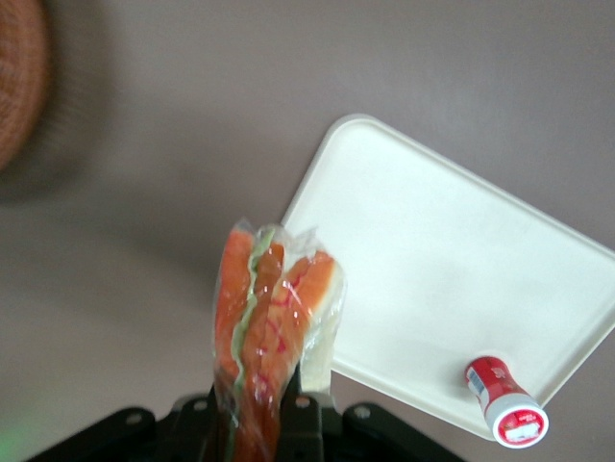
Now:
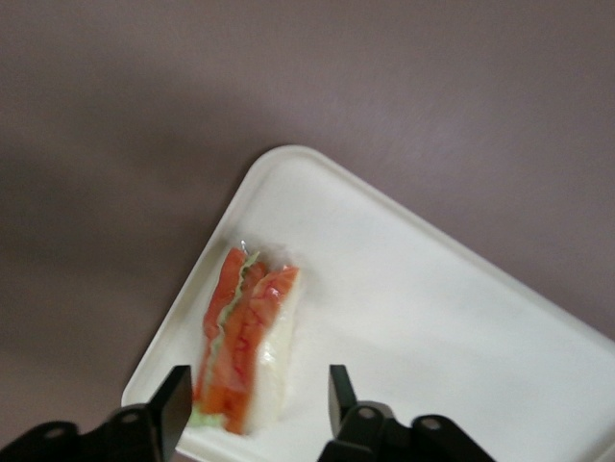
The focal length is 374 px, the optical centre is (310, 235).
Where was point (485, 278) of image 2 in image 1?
[499, 202]
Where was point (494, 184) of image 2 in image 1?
[500, 132]
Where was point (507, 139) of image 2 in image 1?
[508, 99]
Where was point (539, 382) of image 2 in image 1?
[546, 280]
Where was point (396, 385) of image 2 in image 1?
[438, 288]
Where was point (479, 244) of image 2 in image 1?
[493, 178]
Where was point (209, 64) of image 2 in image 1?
[298, 67]
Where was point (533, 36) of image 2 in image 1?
[521, 24]
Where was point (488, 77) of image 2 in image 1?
[491, 56]
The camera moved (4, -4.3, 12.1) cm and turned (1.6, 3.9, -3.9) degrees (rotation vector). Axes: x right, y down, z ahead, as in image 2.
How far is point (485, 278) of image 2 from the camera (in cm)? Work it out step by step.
In image 1: (499, 202)
Lens distortion: small
With the camera's turn undone = (499, 202) rotated by (-1.6, -3.9, 3.9) degrees = (469, 225)
Parallax in y = 225 - 278 = -53 px
Pixels from centre = 225 - 235 = -10 px
Depth = (focal length * move down - pixels from centre * move ahead) / parallax = (374 * (-4.3) - (-10) * 12.1) / (-53) = (-1608.2 - (-121)) / (-53) = -1487.2 / (-53) = 28.1 cm
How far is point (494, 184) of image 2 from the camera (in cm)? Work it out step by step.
In image 1: (500, 132)
Lens distortion: small
With the camera's turn undone = (500, 132) rotated by (-1.6, -3.9, 3.9) degrees = (474, 158)
Parallax in y = 158 - 184 = -26 px
Pixels from centre = 158 - 235 = -77 px
Depth = (focal length * move down - pixels from centre * move ahead) / parallax = (374 * (-4.3) - (-77) * 12.1) / (-26) = (-1608.2 - (-931.7)) / (-26) = -676.5 / (-26) = 26.0 cm
